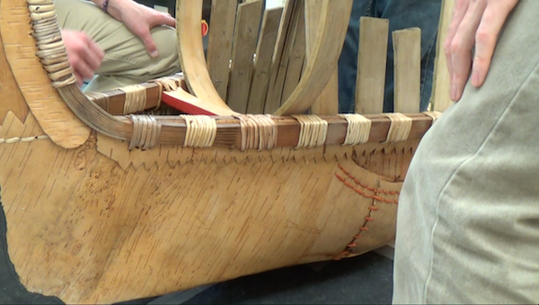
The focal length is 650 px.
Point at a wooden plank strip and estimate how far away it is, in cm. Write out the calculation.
Location: (287, 130)
Edges: (120, 119), (430, 124)
Span in the image = sqrt((430 - 120)**2 + (124 - 119)**2) = 310 px
Physical span ~ 80.0 cm
Depth = focal length * physical span / span in the image = 650 * 80.0 / 310 = 167.7 cm
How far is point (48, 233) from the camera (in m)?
1.532
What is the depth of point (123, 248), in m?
1.655
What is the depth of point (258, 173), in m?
1.729
